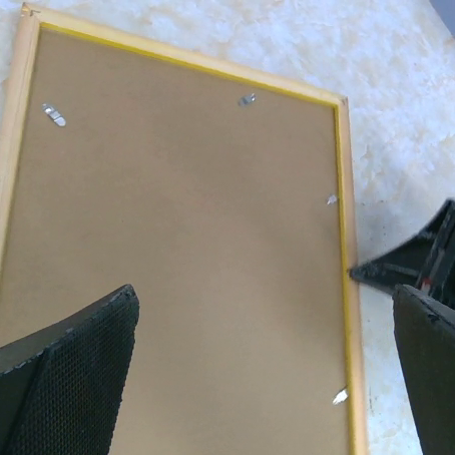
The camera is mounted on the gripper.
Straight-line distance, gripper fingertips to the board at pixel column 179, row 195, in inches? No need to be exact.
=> 11
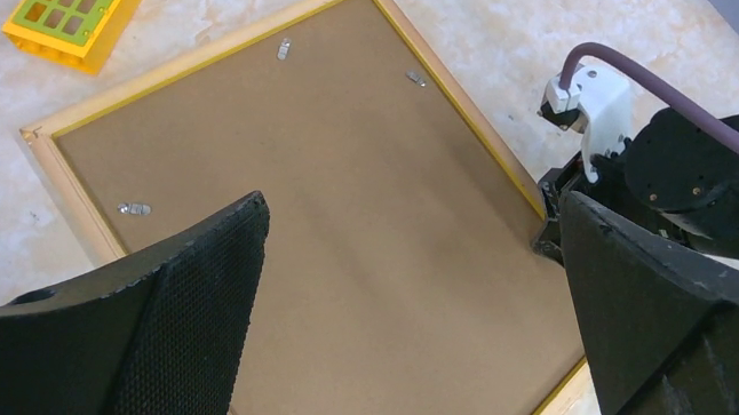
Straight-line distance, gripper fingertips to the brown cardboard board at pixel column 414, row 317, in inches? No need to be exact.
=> 12
